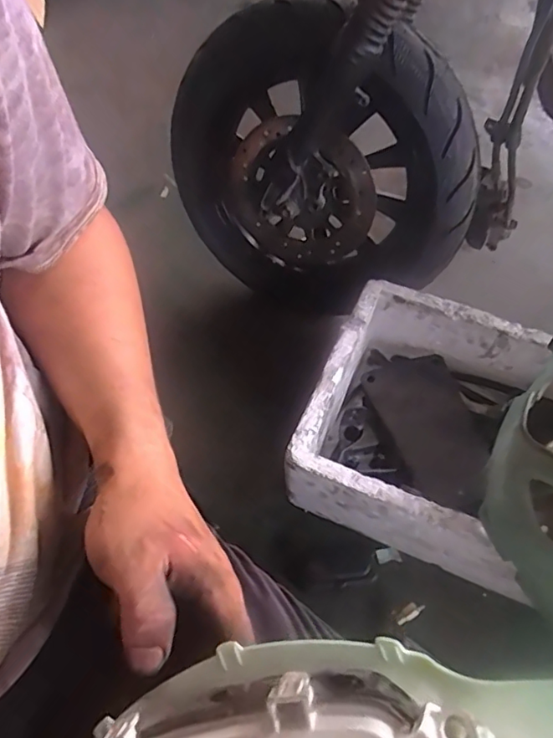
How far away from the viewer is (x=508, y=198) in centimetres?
77.6

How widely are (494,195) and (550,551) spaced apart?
0.510m

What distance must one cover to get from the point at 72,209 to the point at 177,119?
1.747ft

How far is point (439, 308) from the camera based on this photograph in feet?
2.506

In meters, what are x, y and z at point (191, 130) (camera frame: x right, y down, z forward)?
(-0.127, -0.356, 0.803)

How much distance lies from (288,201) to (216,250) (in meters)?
0.200

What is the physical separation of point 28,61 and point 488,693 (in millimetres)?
338

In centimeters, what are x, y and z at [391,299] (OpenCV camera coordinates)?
(16.6, -10.1, 77.8)

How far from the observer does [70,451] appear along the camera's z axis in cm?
36.5

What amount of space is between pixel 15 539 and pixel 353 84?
574mm

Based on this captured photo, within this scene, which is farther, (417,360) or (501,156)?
(417,360)

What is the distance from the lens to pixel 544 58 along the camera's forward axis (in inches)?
24.56

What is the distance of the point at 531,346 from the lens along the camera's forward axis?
732 mm

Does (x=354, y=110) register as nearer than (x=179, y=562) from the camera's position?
No

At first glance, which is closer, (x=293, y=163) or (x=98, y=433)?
(x=98, y=433)

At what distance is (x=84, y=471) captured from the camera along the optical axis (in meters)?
0.367

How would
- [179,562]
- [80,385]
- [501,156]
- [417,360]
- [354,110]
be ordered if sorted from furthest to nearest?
[417,360] > [501,156] > [354,110] > [80,385] > [179,562]

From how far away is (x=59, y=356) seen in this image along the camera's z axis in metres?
0.343

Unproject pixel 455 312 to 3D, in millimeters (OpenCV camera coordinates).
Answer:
(251, -79, 756)

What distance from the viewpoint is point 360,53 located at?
1.882 ft

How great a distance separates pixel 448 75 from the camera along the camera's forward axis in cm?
63.2

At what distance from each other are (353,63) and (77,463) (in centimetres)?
50.8

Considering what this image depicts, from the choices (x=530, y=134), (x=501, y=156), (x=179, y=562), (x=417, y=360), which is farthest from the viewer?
(x=530, y=134)
